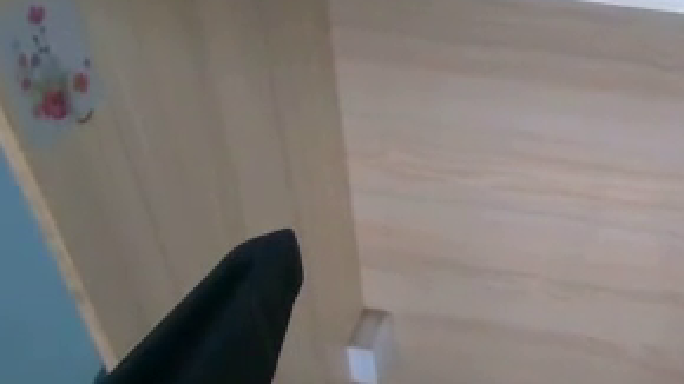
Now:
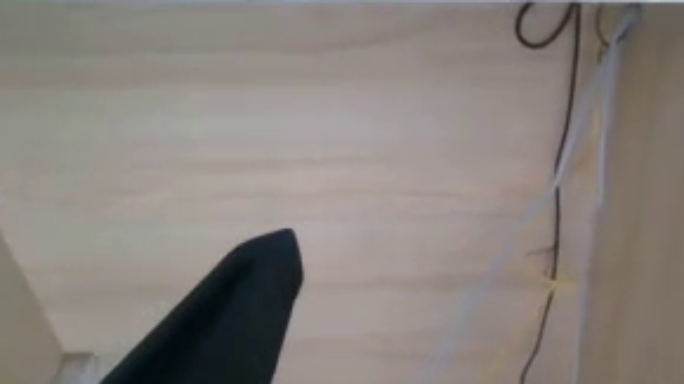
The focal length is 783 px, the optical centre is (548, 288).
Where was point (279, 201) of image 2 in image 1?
[598, 204]
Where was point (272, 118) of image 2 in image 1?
[624, 127]
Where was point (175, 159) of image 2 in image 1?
[522, 150]
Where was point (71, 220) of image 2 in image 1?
[411, 191]
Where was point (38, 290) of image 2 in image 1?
[359, 249]
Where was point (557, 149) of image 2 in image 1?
out of view
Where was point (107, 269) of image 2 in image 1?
[424, 240]
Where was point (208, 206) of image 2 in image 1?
[536, 198]
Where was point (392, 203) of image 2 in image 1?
out of view
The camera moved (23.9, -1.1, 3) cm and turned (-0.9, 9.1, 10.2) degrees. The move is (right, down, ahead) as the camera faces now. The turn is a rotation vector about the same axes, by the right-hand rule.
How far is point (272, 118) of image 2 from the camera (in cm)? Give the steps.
In image 1: (624, 127)
Lens distortion: small
Corrected for the turn = (624, 127) rotated by (0.9, -9.1, -10.2) degrees = (469, 114)
Parallax in x = 469 - 272 = 197 px
Pixels from centre = 469 - 548 = -79 px
Depth = (focal length · move right - pixels from centre · move ahead) / parallax = (783 · 23.9 - (-79) · 3) / 197 = (18713.7 - (-237)) / 197 = 18950.7 / 197 = 96.2 cm
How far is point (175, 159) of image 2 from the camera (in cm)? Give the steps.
In image 1: (522, 150)
Lens distortion: small
Corrected for the turn = (522, 150) rotated by (0.9, -9.1, -10.2) degrees = (370, 153)
Parallax in x = 370 - 175 = 195 px
Pixels from centre = 370 - 548 = -178 px
Depth = (focal length · move right - pixels from centre · move ahead) / parallax = (783 · 23.9 - (-178) · 3) / 195 = (18713.7 - (-534)) / 195 = 19247.7 / 195 = 98.7 cm
